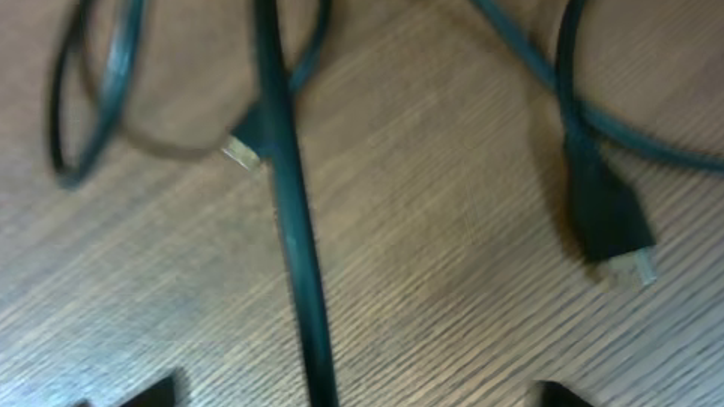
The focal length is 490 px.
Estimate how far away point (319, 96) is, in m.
0.179
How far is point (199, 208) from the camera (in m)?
0.180
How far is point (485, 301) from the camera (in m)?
0.164
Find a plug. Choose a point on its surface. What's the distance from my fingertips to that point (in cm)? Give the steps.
Where the fingertips would meet: pixel (362, 404), depth ≈ 9.5 cm
Plug: pixel (606, 217), depth ≈ 15.3 cm
Ahead = object depth − fingertip depth = 15.3 − 9.5 = 5.8 cm
Right of the fingertips ≈ 7.7 cm
Down from the fingertips ≈ -3.8 cm
Distance = √(ahead² + right² + down²) = √(5.8² + 7.7² + (-3.8)²) = 10.4 cm
